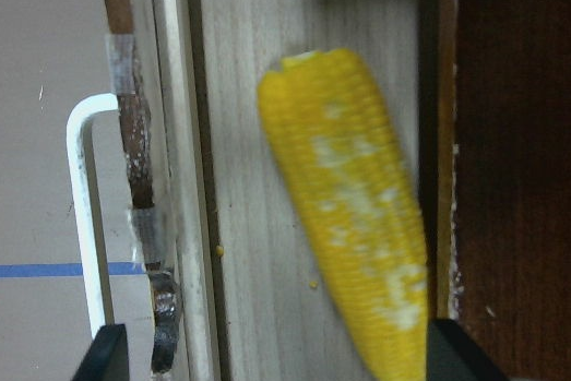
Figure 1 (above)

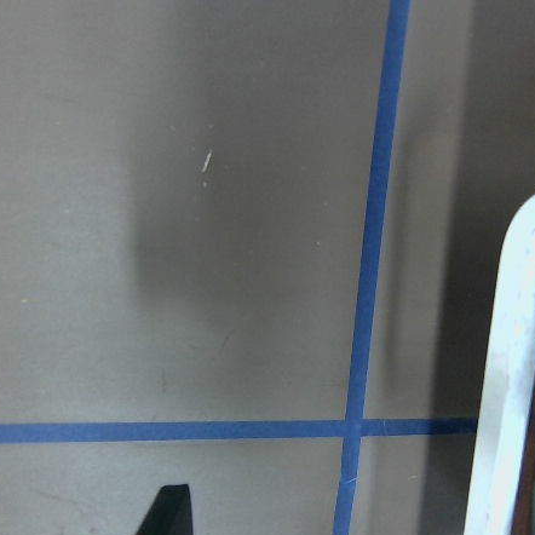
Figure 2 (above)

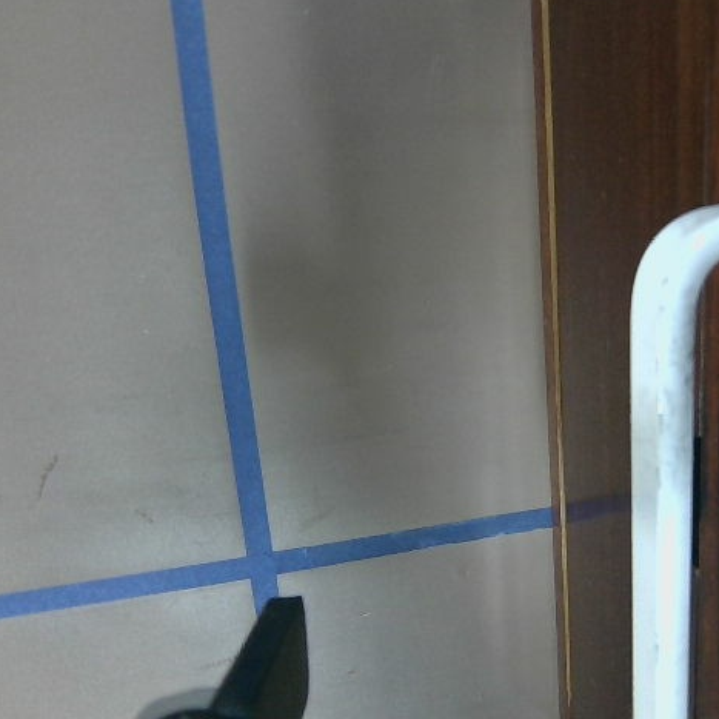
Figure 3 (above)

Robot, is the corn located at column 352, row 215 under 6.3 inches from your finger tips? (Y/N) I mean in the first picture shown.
Y
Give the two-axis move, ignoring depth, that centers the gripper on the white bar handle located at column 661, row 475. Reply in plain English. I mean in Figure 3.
The gripper is lined up with the white bar handle located at column 661, row 475 once it moves 1.0 inches to the right and 1.4 inches up.
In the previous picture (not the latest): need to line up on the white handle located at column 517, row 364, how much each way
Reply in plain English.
Before approaching the white handle located at column 517, row 364, the arm must first move 1.5 inches to the right and 1.6 inches up.
